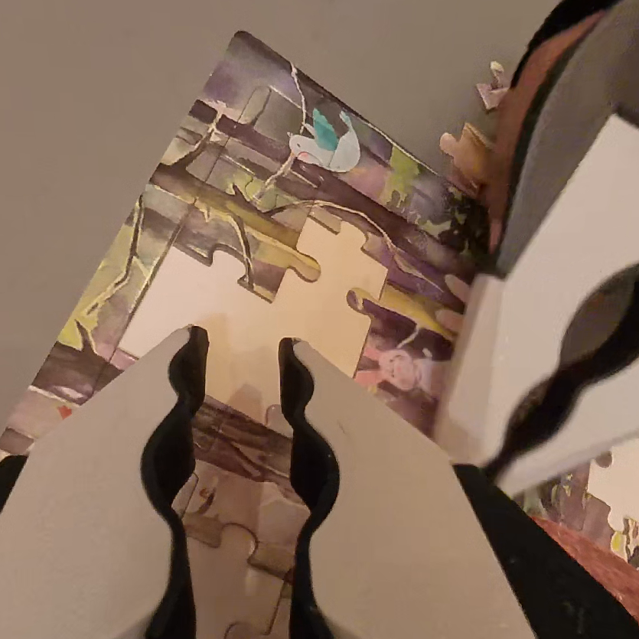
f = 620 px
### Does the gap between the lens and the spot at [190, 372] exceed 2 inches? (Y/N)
Y.

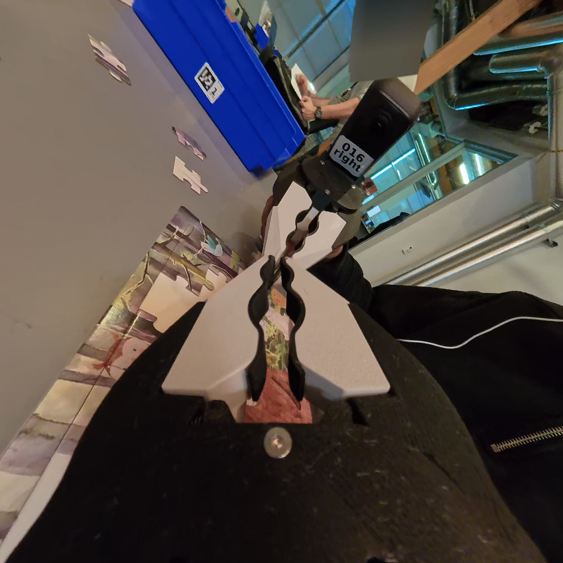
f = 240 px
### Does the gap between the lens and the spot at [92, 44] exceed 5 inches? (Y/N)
Y.

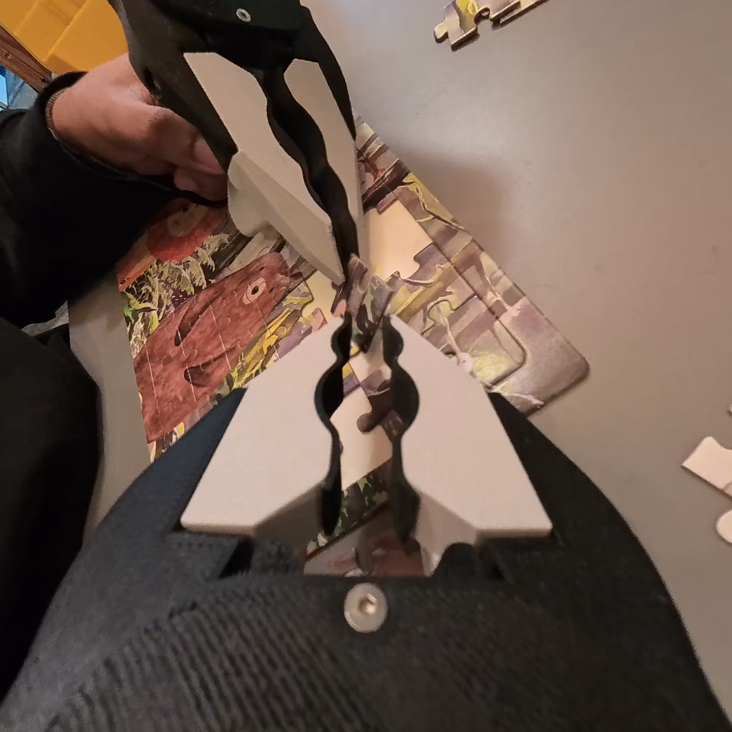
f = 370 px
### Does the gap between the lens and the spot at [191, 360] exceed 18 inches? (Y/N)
N.

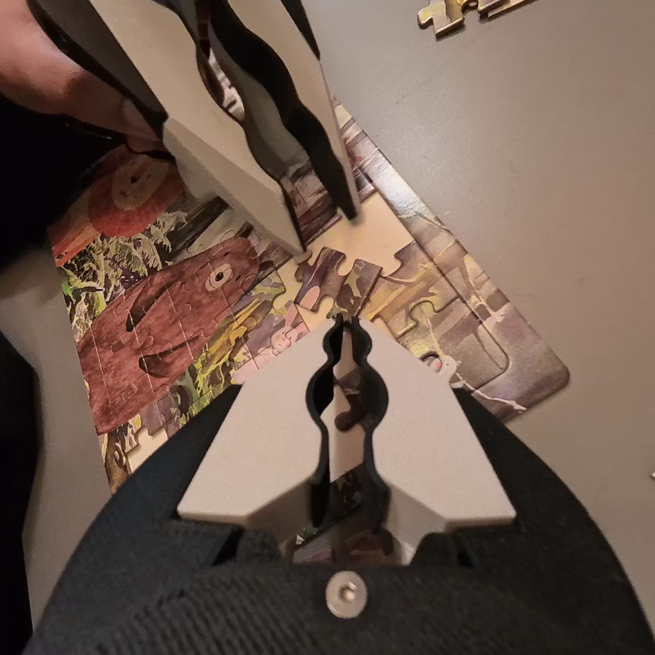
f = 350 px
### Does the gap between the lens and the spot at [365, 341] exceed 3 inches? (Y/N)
Y.

